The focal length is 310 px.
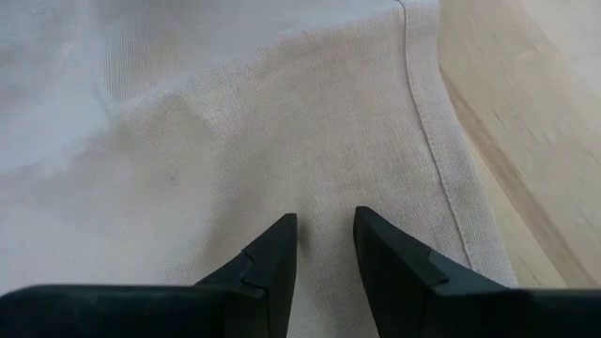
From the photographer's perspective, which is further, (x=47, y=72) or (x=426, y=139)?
(x=47, y=72)

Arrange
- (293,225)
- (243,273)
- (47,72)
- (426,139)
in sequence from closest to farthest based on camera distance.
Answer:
(243,273)
(293,225)
(426,139)
(47,72)

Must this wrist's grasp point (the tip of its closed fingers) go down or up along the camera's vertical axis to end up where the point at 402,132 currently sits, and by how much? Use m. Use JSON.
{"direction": "up", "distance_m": 0.034}

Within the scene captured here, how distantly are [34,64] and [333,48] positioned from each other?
133 millimetres

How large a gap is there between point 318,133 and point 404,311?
0.069 metres

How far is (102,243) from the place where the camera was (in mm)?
120

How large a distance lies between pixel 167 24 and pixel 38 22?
0.206 feet

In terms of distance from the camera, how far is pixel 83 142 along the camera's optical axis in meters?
0.122

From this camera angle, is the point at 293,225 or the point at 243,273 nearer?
the point at 243,273

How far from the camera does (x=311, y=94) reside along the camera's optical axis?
11.8cm

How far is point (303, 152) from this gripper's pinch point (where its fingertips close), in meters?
0.029

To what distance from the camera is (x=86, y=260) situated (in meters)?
0.119

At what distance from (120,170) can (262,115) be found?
0.201 ft

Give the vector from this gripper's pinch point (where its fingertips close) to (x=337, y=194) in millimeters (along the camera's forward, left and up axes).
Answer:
(2, -3, 11)

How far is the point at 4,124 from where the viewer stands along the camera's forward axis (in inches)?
5.12

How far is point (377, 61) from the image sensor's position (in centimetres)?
11.6

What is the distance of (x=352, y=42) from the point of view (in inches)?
4.53

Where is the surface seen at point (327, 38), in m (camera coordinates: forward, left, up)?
(0.115, -0.009, 0.051)

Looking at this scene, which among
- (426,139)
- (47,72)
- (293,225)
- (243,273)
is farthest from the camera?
(47,72)

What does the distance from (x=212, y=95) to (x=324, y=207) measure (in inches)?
2.38

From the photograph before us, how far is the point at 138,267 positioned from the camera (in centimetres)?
11.6

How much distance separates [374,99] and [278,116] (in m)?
0.037

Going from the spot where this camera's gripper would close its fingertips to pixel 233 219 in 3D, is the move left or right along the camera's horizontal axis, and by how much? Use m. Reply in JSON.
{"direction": "left", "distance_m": 0.037}

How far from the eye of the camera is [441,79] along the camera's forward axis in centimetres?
11.3

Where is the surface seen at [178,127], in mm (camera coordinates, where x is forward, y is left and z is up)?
(119, 49, 18)

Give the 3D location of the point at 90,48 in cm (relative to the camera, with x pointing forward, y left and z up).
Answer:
(13.2, 9.3, 5.5)
